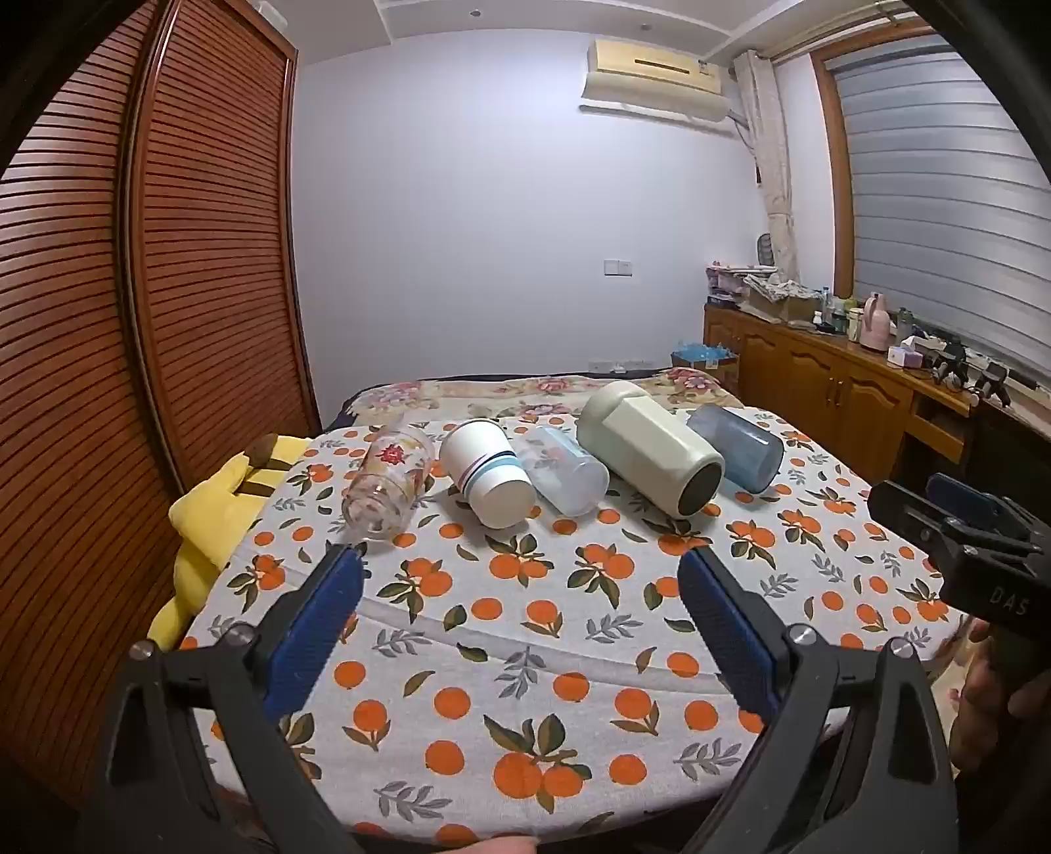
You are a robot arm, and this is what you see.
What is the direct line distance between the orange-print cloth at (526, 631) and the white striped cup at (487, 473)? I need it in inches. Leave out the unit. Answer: 5.1
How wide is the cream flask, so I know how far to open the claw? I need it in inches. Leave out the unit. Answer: 2.9
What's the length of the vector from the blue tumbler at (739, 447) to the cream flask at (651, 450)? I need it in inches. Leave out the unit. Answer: 4.3
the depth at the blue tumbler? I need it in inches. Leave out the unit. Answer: 14.0
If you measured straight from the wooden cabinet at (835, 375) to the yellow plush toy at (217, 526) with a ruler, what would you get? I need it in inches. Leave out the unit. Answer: 74.7
